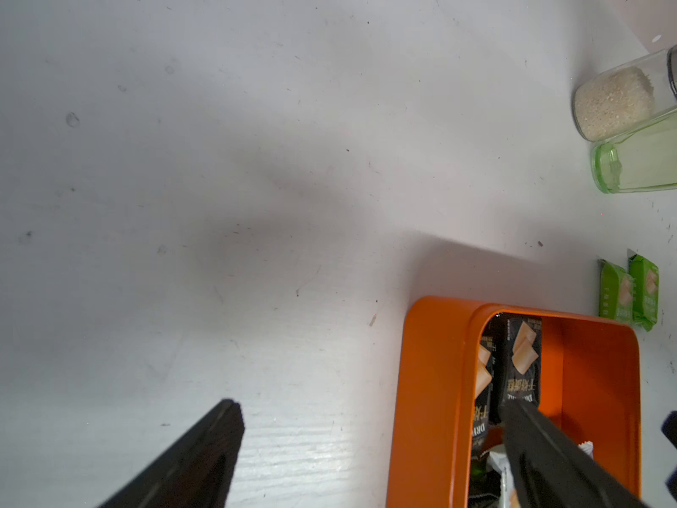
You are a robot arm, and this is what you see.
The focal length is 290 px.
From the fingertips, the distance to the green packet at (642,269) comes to 0.41 meters.
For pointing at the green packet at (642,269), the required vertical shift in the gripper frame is down.
